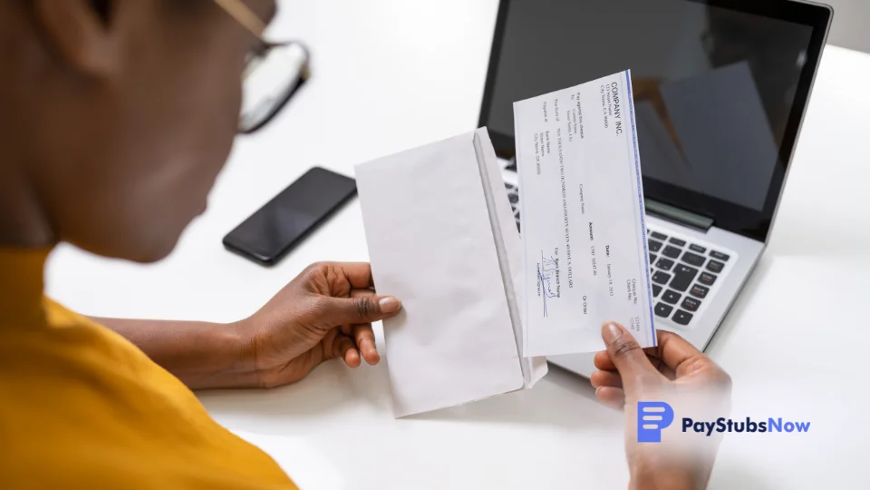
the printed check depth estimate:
34.8 inches
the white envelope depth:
38.1 inches
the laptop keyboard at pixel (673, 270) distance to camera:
40.3 inches
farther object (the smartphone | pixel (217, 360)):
the smartphone
